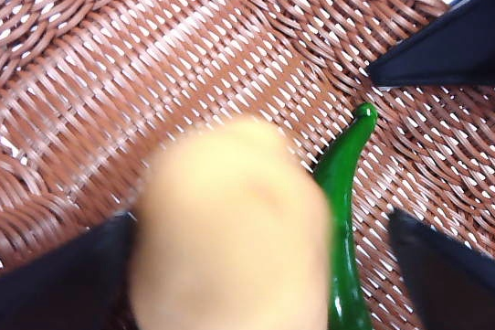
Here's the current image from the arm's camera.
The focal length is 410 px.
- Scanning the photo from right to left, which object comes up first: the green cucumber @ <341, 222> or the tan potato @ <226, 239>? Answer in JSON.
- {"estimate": "the green cucumber"}
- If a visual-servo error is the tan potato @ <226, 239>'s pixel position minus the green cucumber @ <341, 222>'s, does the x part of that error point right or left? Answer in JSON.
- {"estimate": "left"}
